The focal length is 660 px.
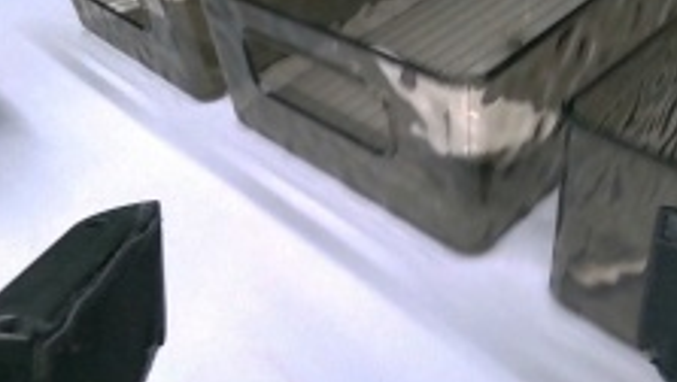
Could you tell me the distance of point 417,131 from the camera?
0.719ft

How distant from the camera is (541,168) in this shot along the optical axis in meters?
0.243

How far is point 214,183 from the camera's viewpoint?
294mm

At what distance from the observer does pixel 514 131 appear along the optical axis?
21.8 centimetres

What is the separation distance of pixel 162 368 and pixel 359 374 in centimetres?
6.9

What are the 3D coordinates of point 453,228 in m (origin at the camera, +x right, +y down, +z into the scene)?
(0.041, 0.013, 0.235)

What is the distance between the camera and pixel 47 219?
294 millimetres

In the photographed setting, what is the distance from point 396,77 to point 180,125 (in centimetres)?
15.6

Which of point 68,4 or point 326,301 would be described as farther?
point 68,4

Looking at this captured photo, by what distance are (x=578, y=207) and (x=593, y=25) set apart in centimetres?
7.0

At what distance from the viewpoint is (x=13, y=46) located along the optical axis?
0.426 metres

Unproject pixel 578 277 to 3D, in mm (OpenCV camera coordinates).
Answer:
(74, 27, 204)

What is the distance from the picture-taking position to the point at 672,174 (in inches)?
6.27

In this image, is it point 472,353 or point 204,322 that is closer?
point 472,353

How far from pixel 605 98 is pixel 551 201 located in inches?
2.93

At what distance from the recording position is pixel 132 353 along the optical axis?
0.269ft

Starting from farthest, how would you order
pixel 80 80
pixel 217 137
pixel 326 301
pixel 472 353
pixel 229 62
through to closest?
1. pixel 80 80
2. pixel 217 137
3. pixel 229 62
4. pixel 326 301
5. pixel 472 353

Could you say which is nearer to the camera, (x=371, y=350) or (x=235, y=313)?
(x=371, y=350)

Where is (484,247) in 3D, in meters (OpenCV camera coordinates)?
(0.052, 0.020, 0.238)

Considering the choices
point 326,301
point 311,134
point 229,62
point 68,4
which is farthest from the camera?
point 68,4

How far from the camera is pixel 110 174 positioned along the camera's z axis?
31.2cm

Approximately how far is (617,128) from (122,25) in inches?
10.81

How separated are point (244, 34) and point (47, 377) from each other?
0.729 feet
